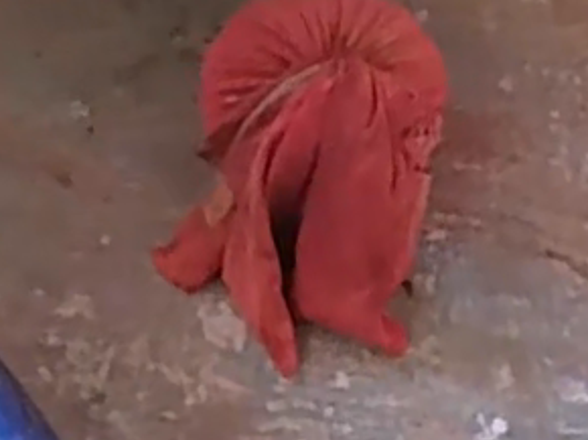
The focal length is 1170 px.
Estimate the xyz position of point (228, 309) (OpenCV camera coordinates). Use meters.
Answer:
(-0.041, 0.055, 0.722)

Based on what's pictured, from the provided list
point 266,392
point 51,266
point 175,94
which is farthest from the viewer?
point 175,94

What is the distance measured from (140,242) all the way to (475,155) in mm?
240

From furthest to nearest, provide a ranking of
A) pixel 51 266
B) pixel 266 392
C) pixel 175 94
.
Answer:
pixel 175 94, pixel 51 266, pixel 266 392

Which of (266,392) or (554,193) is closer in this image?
(266,392)

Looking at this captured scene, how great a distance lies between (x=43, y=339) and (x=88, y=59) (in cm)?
25.1

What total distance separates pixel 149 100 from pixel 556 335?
1.090 ft

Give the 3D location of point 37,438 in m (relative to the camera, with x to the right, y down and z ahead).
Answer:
(-0.123, 0.105, 0.563)

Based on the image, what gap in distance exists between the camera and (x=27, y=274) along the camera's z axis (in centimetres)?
73.7

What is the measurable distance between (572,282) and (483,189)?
95mm

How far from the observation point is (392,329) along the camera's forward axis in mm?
697

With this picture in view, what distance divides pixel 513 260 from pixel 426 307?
72 millimetres

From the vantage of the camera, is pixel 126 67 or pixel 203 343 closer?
pixel 203 343

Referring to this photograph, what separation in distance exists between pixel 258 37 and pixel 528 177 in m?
0.213

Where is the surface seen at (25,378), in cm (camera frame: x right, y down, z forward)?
(-15.4, 9.1, 67.5)

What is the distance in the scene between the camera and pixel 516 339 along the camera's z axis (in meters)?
0.713

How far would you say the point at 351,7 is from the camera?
2.513 ft

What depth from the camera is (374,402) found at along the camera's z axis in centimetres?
68.3

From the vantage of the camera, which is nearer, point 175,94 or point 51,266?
point 51,266

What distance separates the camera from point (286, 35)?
29.14 inches

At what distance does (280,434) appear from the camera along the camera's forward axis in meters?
0.660

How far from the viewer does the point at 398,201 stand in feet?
2.297

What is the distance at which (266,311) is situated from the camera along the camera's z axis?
0.693 meters
